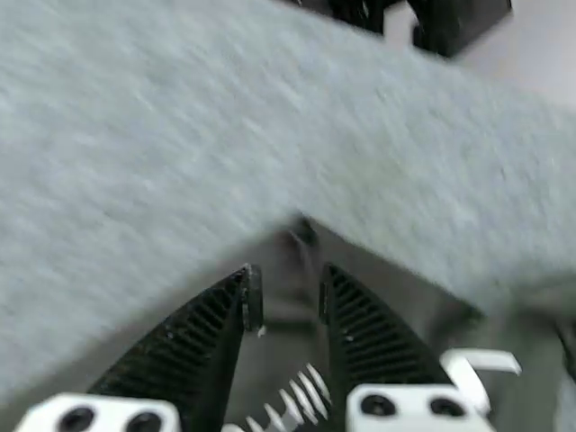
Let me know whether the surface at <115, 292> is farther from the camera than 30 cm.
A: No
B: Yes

A

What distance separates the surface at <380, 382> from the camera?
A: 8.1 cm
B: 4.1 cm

A

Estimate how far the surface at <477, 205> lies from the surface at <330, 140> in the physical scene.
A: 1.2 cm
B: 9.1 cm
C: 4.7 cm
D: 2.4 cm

B

